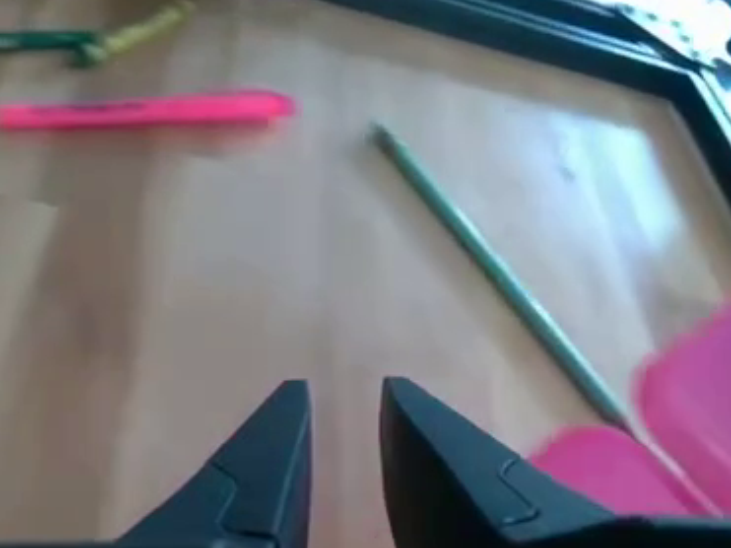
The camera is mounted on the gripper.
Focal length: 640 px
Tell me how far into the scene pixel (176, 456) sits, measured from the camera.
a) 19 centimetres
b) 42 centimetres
a
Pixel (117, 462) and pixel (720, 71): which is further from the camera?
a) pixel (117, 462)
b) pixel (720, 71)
b
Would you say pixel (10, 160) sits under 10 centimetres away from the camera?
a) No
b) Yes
a
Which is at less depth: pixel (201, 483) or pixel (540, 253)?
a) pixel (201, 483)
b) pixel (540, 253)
a
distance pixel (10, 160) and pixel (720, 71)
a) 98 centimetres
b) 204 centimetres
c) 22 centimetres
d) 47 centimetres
d
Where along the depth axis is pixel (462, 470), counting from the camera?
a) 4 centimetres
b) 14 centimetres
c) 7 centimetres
c
